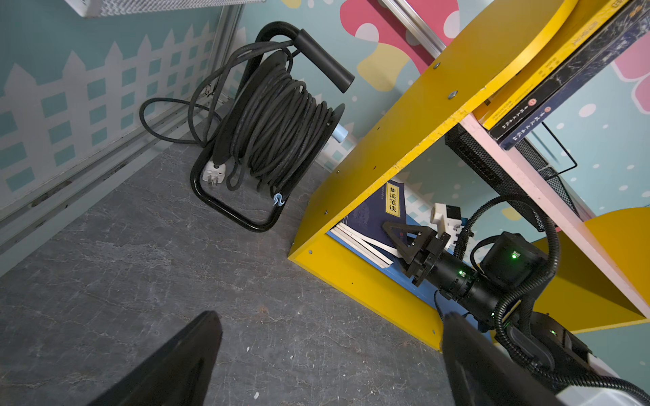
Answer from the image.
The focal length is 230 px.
the point at (564, 312) depth estimate:
45.9 centimetres
the point at (176, 225) depth estimate:
39.5 centimetres
the point at (473, 132) depth estimate:
25.0 centimetres
